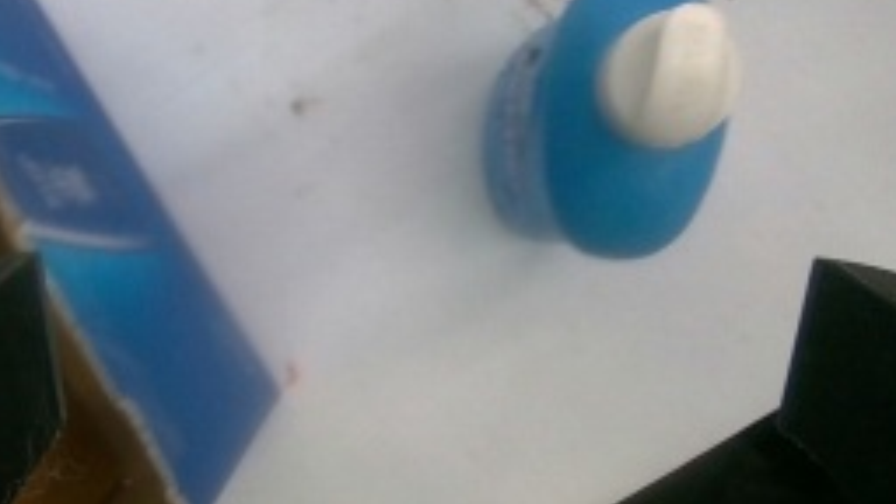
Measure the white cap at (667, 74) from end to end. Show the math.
Real span ~ 3.3 cm
Endpoints: (646, 17), (692, 142)
Span in the image = sqrt((692 - 646)**2 + (142 - 17)**2) = 133 px
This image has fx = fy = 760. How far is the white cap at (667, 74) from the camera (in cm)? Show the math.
Depth = focal length * real span / span in the image = 760 * 3.3 / 133 = 18.9 cm
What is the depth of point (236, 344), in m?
0.365
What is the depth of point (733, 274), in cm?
37.2
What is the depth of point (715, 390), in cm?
37.8
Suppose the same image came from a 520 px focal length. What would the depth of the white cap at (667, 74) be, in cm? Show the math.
Depth = focal length * real span / span in the image = 520 * 3.3 / 133 = 12.9 cm
